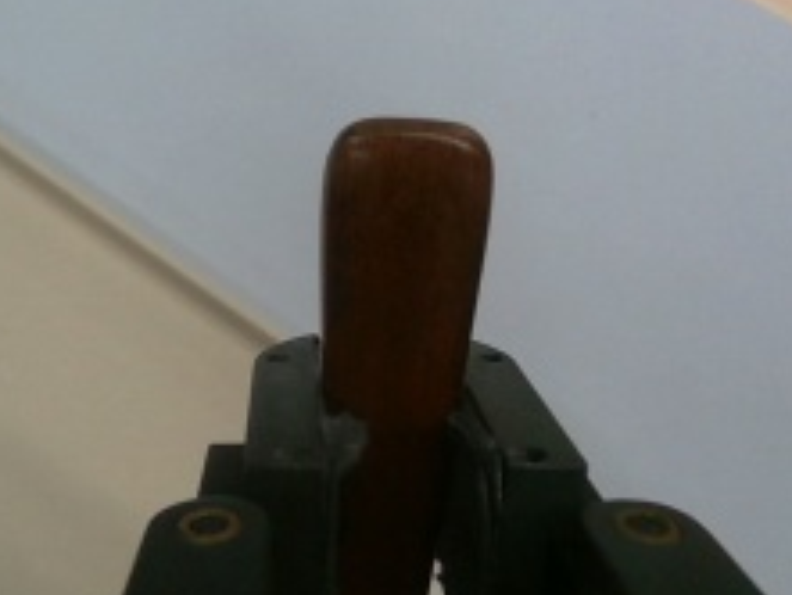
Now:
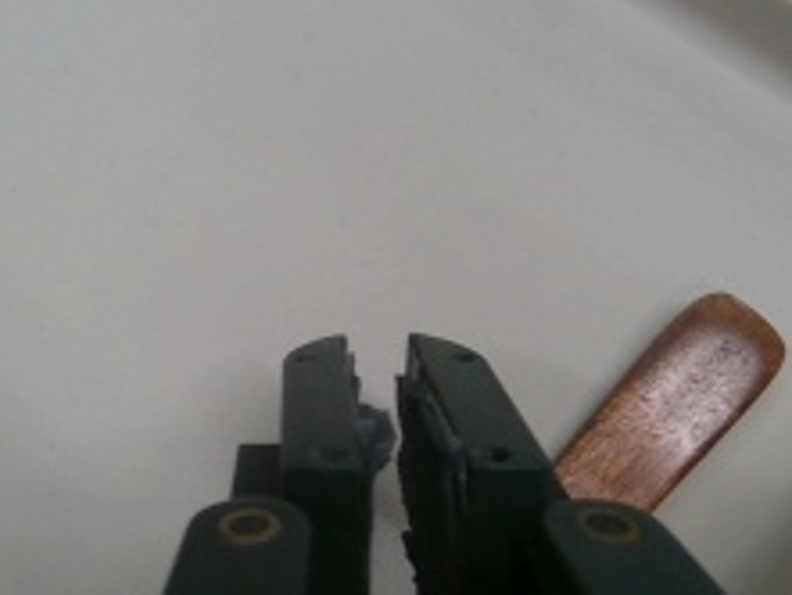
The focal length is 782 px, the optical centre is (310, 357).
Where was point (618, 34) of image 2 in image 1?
[172, 320]
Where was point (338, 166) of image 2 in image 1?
[22, 408]
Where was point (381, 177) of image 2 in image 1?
[45, 412]
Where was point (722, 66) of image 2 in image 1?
[224, 337]
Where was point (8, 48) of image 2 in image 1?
out of view
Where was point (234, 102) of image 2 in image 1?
out of view
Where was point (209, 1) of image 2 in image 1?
out of view
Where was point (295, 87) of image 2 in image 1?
out of view
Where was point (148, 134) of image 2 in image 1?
out of view
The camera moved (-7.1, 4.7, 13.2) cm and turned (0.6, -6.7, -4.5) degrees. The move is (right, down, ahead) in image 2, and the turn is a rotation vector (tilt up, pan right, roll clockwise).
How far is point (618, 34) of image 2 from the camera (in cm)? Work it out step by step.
Match in image 1: (172, 320)
Lens distortion: small
Without the rotation = (172, 320) rotated by (-0.6, 6.7, 4.5) degrees = (268, 322)
Disparity in x = 268 - 618 = -350 px
Pixels from centre = 268 - 310 = -42 px
Depth = (focal length · move right - pixels from centre · move ahead) / disparity = (782 · (-7.1) - (-42) · 13.2) / (-350) = (-5552.2 - (-554.4)) / (-350) = -4997.8 / (-350) = 14.3 cm
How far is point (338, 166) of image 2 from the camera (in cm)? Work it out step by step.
Match in image 1: (22, 408)
Lens distortion: small
Without the rotation = (22, 408) rotated by (-0.6, 6.7, 4.5) degrees = (119, 396)
Disparity in y = 396 - 166 = 230 px
Pixels from centre = 396 - 357 = 39 px
Depth = (focal length · move down - pixels from centre · move ahead) / disparity = (782 · 4.7 - 39 · 13.2) / 230 = (3675.4 - 514.8) / 230 = 3160.6 / 230 = 13.7 cm
